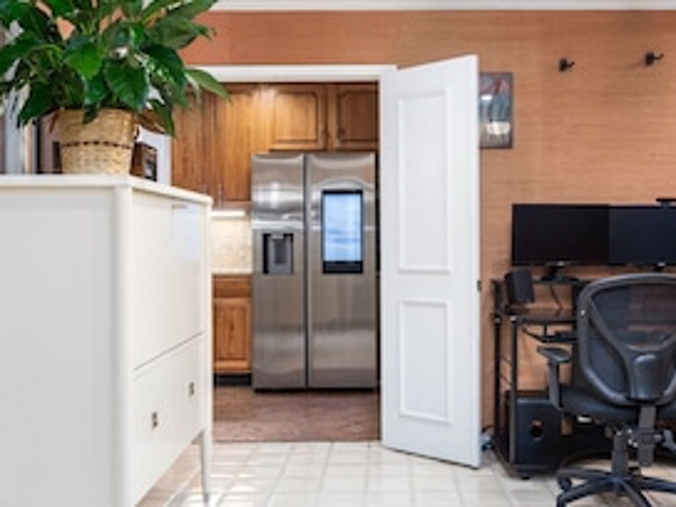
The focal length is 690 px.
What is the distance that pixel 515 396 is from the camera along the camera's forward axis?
10.8 feet

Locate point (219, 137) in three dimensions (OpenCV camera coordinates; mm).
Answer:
(-892, -908, 5535)

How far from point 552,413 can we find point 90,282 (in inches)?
89.1

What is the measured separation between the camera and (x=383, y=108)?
3800mm

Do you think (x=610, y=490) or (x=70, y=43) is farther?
(x=610, y=490)

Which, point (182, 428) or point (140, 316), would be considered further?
point (182, 428)

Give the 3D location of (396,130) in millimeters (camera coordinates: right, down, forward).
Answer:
(335, -671, 3736)

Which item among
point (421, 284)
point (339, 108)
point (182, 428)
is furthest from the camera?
point (339, 108)

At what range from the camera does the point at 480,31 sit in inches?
151

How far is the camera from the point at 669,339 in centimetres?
259

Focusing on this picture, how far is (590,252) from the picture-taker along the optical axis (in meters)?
3.57

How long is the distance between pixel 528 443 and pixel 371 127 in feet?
9.36

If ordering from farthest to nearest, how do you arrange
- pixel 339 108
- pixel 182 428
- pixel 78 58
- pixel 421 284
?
pixel 339 108 > pixel 421 284 > pixel 182 428 > pixel 78 58

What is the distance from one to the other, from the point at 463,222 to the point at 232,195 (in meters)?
2.63

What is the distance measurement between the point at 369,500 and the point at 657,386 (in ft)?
4.28

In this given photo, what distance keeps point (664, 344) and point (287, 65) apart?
248 centimetres

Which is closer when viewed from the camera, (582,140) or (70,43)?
(70,43)

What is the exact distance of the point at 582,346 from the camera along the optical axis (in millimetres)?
2661

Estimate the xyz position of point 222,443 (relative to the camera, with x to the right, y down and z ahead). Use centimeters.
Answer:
(-63, 107, 398)

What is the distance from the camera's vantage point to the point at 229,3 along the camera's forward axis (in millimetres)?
3931

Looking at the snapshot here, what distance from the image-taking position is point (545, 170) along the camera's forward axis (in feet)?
12.4

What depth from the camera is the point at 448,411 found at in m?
3.47

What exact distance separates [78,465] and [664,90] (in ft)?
11.2
